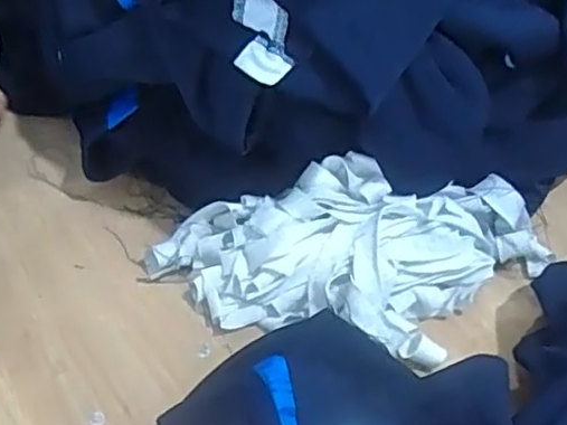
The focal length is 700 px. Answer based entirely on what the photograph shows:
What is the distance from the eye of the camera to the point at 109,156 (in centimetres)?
54.3

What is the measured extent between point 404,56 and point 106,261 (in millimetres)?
271

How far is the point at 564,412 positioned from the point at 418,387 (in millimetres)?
99

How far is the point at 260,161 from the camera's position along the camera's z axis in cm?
54.7

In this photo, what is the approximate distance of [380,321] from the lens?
497 mm

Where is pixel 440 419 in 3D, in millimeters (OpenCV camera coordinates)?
(100, 133, 444)

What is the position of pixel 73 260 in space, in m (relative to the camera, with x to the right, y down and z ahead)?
(-0.162, 0.037, 0.537)

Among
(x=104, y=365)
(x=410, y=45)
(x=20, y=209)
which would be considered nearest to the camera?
(x=410, y=45)

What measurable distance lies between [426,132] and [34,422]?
13.31 inches

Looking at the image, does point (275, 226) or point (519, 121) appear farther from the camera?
point (519, 121)

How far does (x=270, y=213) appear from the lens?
520 millimetres

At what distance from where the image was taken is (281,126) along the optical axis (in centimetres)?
51.8

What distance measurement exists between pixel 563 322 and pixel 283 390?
191mm

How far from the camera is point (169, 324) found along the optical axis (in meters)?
0.519

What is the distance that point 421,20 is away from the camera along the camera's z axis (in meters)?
0.444

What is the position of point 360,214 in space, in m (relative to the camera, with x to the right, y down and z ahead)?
(0.058, 0.001, 0.524)

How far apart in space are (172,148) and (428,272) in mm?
216

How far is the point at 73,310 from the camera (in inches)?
20.39

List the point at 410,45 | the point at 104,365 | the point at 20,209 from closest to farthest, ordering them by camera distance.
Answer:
the point at 410,45 < the point at 104,365 < the point at 20,209

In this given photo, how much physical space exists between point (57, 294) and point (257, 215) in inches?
6.34

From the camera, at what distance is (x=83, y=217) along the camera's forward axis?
0.556m

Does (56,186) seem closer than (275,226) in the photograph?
No

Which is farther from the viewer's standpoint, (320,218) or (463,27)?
(320,218)
